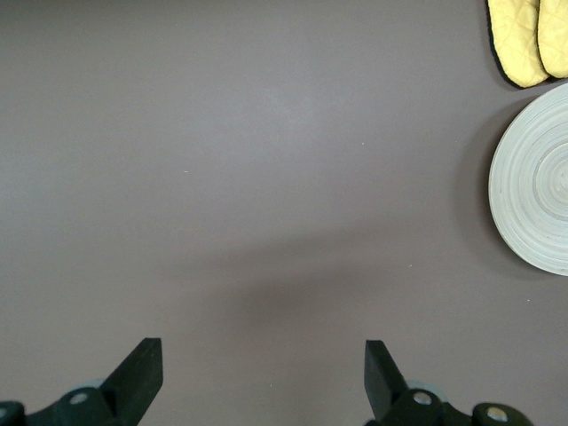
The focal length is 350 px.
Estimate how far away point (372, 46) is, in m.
0.516
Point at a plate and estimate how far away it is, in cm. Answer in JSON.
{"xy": [529, 166], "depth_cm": 52.3}
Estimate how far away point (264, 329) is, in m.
0.574
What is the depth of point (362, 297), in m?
0.569
